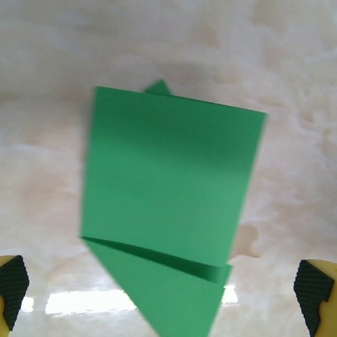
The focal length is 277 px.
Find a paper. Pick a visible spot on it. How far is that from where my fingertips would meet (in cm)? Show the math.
Where the fingertips would meet: at (161, 271), depth ≈ 9.4 cm
Paper: at (170, 176), depth ≈ 16.3 cm
Ahead = object depth − fingertip depth = 16.3 − 9.4 = 6.9 cm
Right of the fingertips ≈ 0.6 cm
Down from the fingertips ≈ -3.1 cm
Total distance = √(ahead² + right² + down²) = √(6.9² + 0.6² + (-3.1)²) = 7.6 cm
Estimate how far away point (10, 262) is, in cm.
8.6
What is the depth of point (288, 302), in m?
0.219
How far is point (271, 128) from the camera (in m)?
0.202
